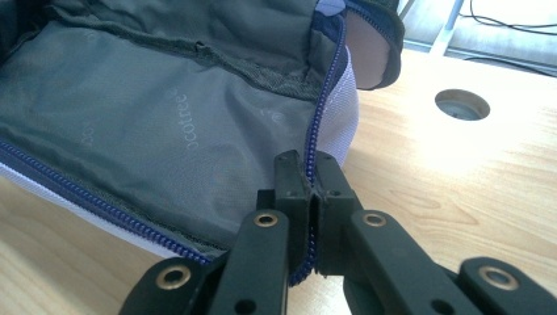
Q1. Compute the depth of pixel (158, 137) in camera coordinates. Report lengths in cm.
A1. It's roughly 12.4cm from the lens.

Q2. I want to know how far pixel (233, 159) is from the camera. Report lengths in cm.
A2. Roughly 11.4cm.

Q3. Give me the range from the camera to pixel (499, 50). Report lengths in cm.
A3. 142.0cm.

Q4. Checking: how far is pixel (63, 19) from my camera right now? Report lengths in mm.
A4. It's 176mm away.

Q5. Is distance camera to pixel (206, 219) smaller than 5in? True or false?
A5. True

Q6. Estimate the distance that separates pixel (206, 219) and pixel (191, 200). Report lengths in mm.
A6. Roughly 10mm in a straight line.

